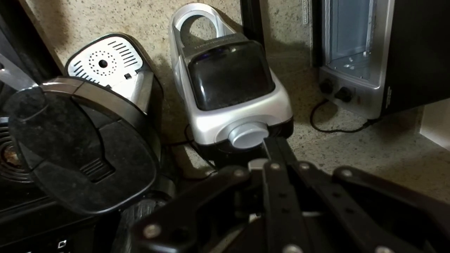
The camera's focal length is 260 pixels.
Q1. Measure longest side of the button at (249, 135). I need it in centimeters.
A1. Roughly 4.0 centimeters at its longest.

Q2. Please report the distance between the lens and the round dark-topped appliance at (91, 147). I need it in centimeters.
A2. Its depth is about 33.7 centimeters.

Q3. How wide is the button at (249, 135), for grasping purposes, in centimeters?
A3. Something like 2.5 centimeters.

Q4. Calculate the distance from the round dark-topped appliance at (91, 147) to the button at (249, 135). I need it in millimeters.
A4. ~217 millimeters

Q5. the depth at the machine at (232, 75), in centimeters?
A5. Maybe 25.3 centimeters.

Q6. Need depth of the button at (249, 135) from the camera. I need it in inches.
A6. Close to 9.8 inches.

